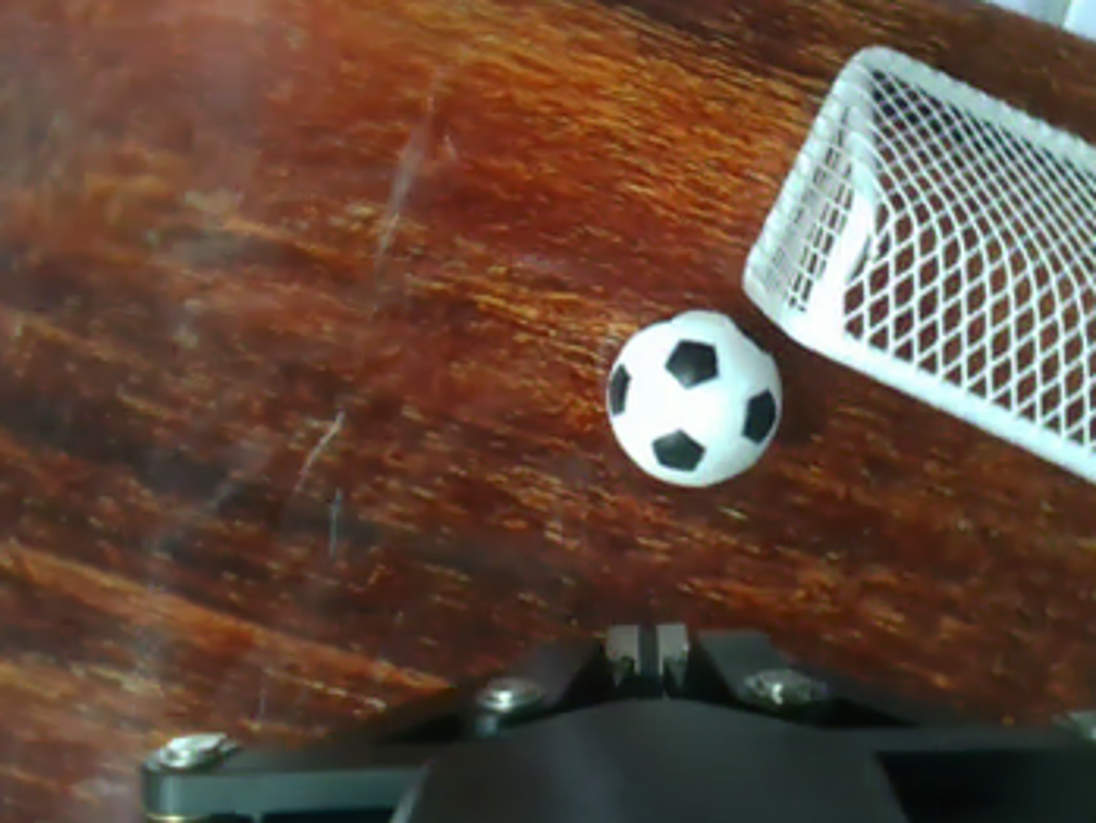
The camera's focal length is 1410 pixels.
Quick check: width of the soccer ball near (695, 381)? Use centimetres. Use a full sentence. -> In reality, the soccer ball near (695, 381) is 3.4 cm wide.
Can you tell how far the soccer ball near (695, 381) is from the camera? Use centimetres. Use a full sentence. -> From the lens, the soccer ball near (695, 381) is about 27.2 cm away.
